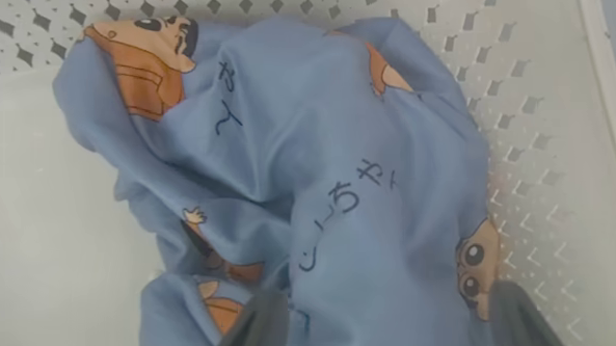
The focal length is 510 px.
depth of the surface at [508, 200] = 162 mm
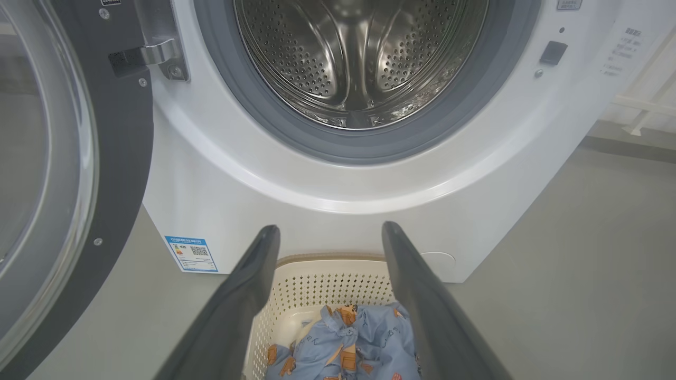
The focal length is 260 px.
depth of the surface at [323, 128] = 342 mm
